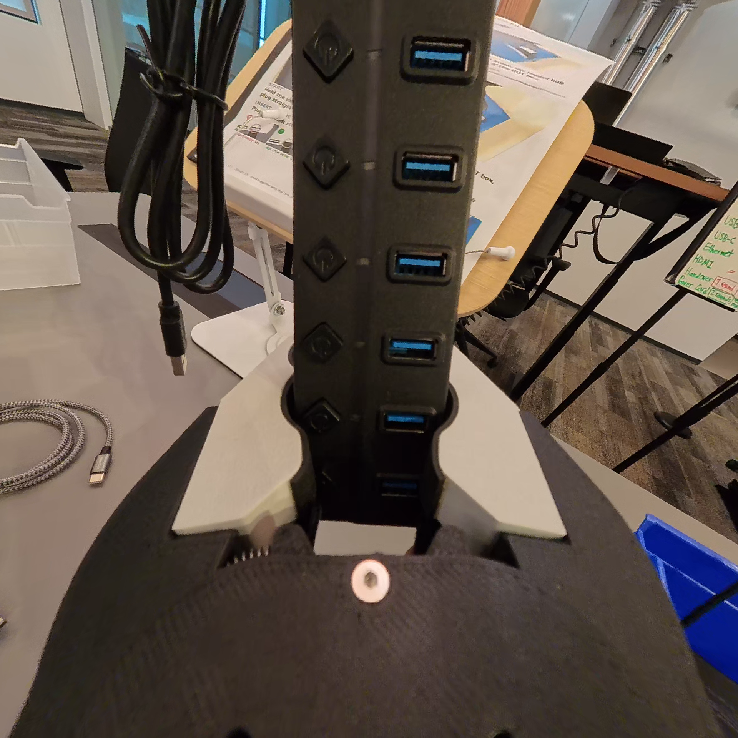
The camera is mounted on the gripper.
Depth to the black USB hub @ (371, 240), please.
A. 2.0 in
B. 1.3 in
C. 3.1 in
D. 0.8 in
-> C
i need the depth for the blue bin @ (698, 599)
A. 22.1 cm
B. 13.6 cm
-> A
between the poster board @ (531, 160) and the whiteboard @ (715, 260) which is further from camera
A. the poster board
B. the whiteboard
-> B
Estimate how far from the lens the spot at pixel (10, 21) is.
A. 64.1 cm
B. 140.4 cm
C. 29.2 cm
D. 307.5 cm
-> D
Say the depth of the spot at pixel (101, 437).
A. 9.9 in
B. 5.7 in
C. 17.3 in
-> A
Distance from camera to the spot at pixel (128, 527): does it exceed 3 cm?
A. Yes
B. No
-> A
